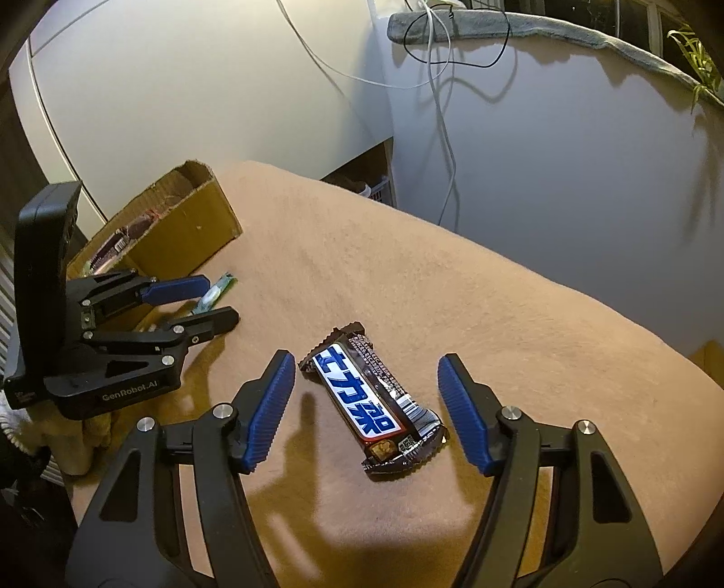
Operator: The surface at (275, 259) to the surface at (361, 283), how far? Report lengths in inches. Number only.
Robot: 3.0
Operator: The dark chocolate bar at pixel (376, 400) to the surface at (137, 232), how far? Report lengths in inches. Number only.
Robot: 12.6
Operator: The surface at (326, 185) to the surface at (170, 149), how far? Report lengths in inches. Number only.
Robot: 10.5
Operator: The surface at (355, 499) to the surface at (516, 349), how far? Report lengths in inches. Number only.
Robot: 4.4
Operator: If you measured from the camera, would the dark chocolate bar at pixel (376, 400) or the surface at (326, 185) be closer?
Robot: dark chocolate bar at pixel (376, 400)
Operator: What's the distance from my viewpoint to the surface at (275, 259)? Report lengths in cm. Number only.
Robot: 21.1
